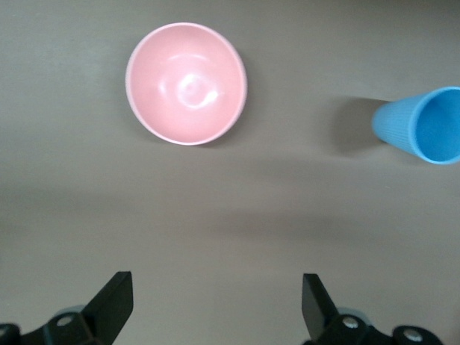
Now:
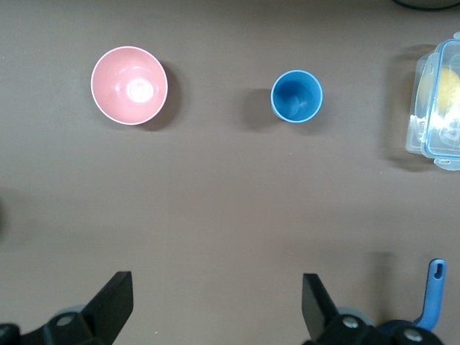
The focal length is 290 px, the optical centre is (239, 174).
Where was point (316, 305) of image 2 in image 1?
on the gripper
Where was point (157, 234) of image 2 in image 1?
[204, 282]
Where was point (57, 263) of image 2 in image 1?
hidden
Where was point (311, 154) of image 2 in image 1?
[412, 188]
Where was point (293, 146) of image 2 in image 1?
[391, 178]
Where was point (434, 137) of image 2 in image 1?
out of view
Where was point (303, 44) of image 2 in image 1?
[427, 39]
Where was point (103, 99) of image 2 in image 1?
[143, 102]
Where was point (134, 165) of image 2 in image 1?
[177, 192]
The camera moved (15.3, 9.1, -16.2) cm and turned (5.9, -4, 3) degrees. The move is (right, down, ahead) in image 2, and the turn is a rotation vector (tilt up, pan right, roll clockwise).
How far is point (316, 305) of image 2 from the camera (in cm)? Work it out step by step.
Match in image 1: it moves with the camera, so can't triangulate
Depth ≈ 12.1 cm
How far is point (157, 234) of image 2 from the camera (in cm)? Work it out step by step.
Match in image 1: (204, 282)
Lens distortion: small
Corrected for the turn = (204, 282) rotated by (-5.9, 4, -3) degrees = (230, 318)
Disparity in y = 318 - 234 = 84 px
Pixels from centre = 318 - 174 = 144 px
Depth = (focal length × move down - pixels from centre × move ahead) / disparity = (290 × 9.1 - 144 × (-16.2)) / 84 = (2639 - (-2332.8)) / 84 = 4971.8 / 84 = 59.2 cm
